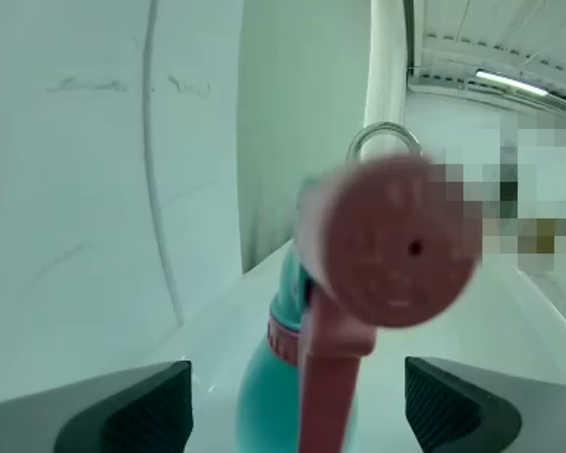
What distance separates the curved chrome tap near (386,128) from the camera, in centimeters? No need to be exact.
37

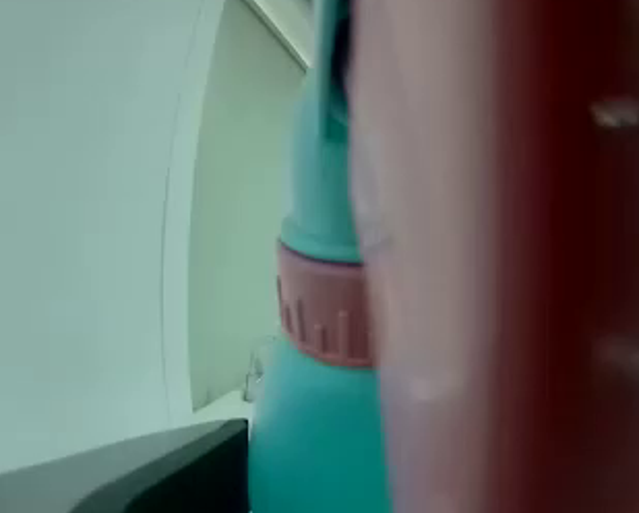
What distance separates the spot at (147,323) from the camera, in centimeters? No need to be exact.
77

